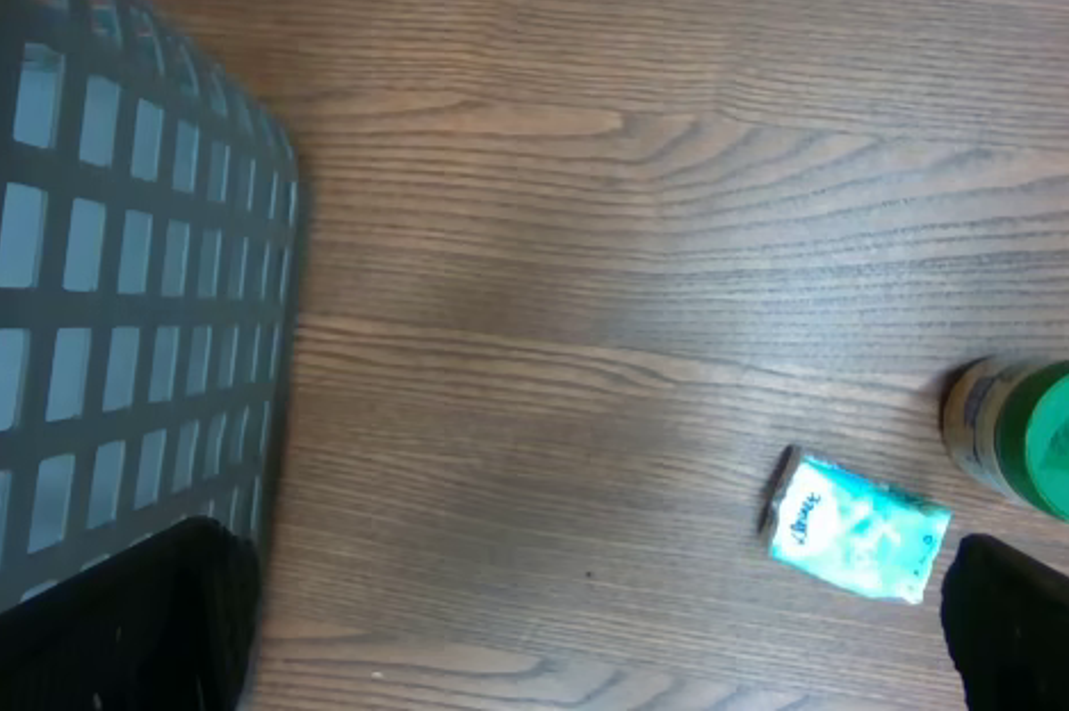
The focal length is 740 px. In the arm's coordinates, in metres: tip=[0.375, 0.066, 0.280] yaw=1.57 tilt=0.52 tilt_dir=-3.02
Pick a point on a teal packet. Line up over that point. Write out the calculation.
Teal packet: at (851, 529)
Going straight down, the gripper lands at: (628, 401)
Offset right in the picture ~ 0.104 m
Offset up in the picture ~ -0.056 m
Picture right, in the arm's axes = (cos(yaw), sin(yaw)) = (cos(1.57), sin(1.57)) = (0.001, 1.000)
Picture up, in the arm's axes = (-sin(yaw), cos(yaw)) = (-1.000, 0.001)
Move = offset right * picture right + offset up * picture up = 0.104 * (0.001, 1.000) + (-0.056) * (-1.000, 0.001) = (0.056, 0.104) m
Goal = tip + move = (0.375, 0.066) + (0.056, 0.104) = (0.431, 0.170) m
Length of the move = sqrt(0.056**2 + 0.104**2) = 0.118 m
Lined up before moving (within 0.02 m)? 0.118 >= 0.02, so no
